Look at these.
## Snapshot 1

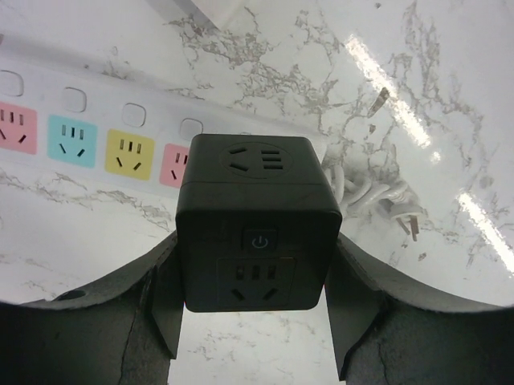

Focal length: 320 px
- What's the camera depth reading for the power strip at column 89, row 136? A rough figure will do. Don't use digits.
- Two hundred twenty-nine millimetres
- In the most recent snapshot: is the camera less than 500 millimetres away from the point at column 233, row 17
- Yes
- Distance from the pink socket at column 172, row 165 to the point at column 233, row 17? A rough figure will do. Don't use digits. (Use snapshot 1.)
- One hundred nineteen millimetres
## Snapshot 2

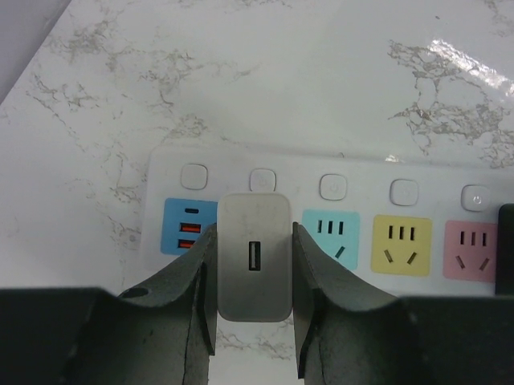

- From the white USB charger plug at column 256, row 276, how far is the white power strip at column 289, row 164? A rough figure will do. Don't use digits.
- One hundred nine millimetres
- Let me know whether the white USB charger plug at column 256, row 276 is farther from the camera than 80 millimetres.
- Yes
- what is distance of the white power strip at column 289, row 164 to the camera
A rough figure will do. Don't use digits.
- Two hundred nineteen millimetres
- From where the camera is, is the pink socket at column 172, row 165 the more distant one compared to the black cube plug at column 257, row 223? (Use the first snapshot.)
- Yes
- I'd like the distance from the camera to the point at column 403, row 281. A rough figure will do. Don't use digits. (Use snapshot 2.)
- Two hundred eleven millimetres
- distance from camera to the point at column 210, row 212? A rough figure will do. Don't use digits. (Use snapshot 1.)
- One hundred four millimetres
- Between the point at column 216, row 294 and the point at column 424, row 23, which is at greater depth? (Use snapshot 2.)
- The point at column 424, row 23
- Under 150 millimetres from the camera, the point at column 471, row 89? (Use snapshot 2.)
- No
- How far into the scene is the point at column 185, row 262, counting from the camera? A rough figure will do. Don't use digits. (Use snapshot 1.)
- One hundred fifteen millimetres
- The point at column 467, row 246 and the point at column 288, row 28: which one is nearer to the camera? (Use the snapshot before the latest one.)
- The point at column 288, row 28
